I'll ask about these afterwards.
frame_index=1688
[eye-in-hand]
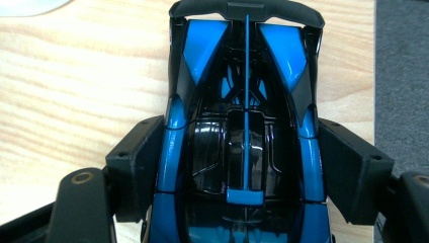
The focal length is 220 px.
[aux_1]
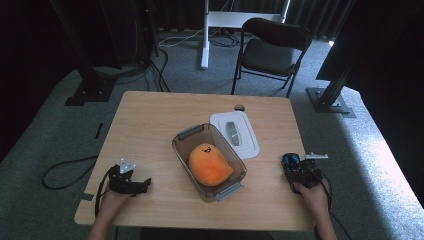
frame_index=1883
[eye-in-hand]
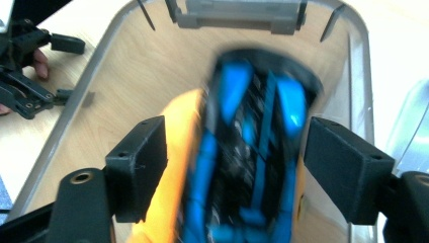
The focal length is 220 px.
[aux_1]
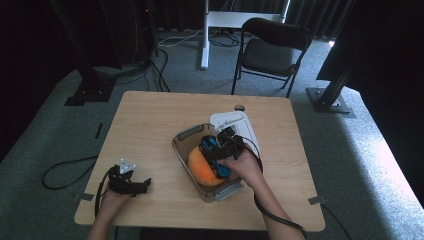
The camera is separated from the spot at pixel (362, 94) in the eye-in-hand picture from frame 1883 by 11 cm.
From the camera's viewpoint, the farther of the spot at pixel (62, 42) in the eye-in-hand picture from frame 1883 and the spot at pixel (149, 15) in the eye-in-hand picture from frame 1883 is the spot at pixel (62, 42) in the eye-in-hand picture from frame 1883.
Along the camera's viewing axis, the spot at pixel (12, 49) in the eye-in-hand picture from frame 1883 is 25 cm out.
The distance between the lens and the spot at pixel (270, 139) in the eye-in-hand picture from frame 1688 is 8 cm.
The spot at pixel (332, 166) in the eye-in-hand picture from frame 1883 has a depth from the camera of 8 cm.
